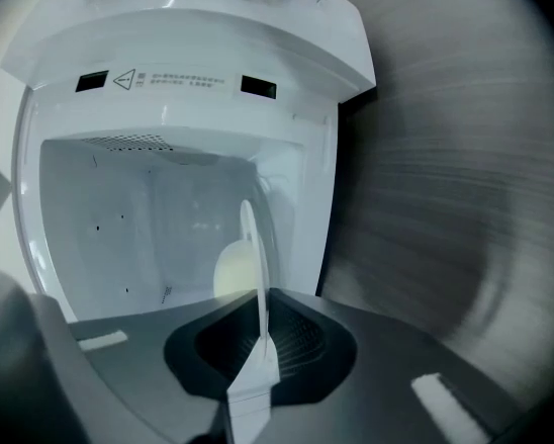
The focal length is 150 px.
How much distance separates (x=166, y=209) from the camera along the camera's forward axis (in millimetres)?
271

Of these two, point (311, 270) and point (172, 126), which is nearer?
point (172, 126)

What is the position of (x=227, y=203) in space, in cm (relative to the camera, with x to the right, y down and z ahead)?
(-10.8, -4.0, 32.2)

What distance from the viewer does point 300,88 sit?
0.254ft

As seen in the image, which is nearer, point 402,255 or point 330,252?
point 402,255

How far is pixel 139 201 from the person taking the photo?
0.22 metres

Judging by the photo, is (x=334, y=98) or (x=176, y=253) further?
(x=176, y=253)

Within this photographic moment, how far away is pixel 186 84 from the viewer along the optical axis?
5.4 centimetres

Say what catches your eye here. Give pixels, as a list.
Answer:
- thin white dish (259, 292)

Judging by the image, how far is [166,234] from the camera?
0.921 ft

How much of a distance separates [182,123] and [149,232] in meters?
0.28

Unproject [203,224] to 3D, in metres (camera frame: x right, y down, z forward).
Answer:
(-0.163, 0.005, 0.317)

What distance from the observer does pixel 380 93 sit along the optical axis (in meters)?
0.08

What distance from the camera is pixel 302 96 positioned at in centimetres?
8.1

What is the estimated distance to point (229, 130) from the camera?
7.5cm

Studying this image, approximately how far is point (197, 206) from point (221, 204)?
5.3cm

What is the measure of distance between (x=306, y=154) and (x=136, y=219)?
30.1cm

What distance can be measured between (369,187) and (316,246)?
0.06m
